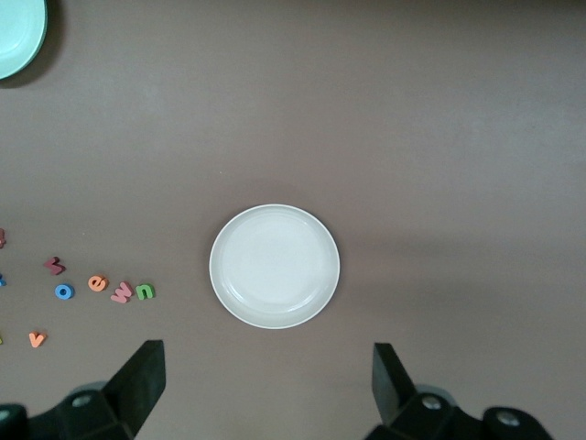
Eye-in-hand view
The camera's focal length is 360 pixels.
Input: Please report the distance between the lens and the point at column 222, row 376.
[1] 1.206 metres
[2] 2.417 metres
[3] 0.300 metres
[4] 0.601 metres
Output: 4
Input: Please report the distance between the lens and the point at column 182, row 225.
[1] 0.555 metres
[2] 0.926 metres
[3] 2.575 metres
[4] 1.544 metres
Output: 1
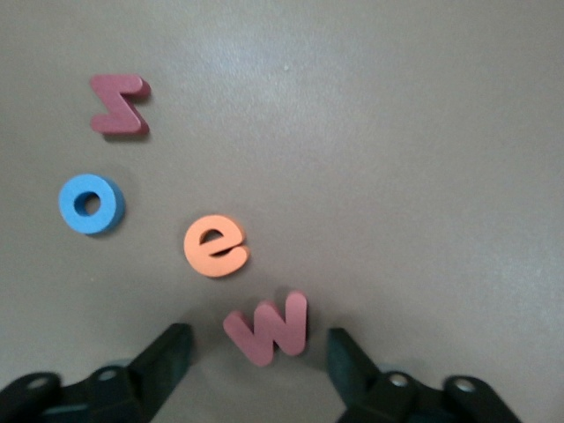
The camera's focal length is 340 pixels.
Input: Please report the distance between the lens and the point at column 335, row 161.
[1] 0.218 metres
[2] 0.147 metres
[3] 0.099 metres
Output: 2
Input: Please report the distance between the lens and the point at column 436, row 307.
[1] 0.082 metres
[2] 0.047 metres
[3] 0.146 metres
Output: 3
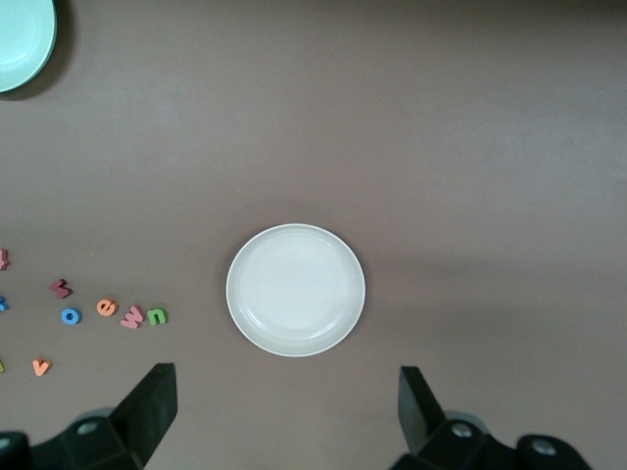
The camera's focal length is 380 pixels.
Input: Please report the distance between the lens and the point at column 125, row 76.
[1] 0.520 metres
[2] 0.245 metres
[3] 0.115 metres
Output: 1
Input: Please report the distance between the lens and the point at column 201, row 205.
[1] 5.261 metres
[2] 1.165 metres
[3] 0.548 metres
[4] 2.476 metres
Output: 3
